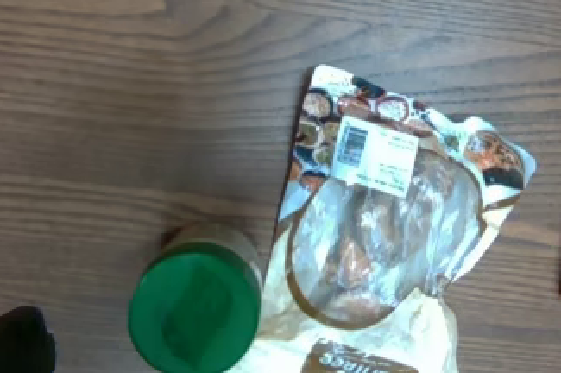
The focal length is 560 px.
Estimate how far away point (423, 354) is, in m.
0.35
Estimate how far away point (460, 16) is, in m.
0.37
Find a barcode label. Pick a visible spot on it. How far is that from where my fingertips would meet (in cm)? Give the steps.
Where the fingertips would meet: at (323, 341), depth ~ 9.5 cm
Barcode label: at (373, 151), depth ~ 34.0 cm
Ahead = object depth - fingertip depth = 34.0 - 9.5 = 24.5 cm
Right of the fingertips ~ 2.8 cm
Down from the fingertips ~ -2.9 cm
Total distance = sqrt(ahead**2 + right**2 + down**2) = sqrt(24.5**2 + 2.8**2 + (-2.9)**2) = 24.8 cm
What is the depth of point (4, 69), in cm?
34.7
